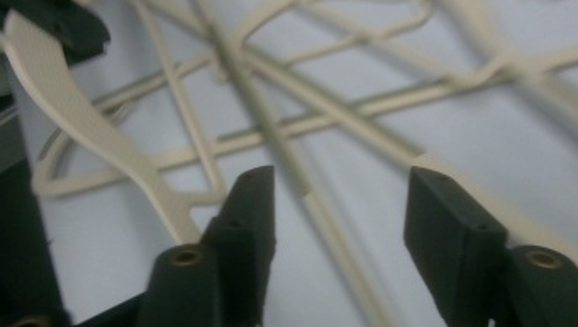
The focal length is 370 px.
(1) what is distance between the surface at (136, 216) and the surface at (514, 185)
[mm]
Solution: about 222 millimetres
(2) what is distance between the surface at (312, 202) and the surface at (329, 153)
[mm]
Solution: about 32 millimetres
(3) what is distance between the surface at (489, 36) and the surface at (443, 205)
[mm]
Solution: about 189 millimetres
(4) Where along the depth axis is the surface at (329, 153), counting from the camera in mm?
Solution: about 220 millimetres
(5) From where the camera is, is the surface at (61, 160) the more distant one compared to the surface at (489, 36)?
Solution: yes
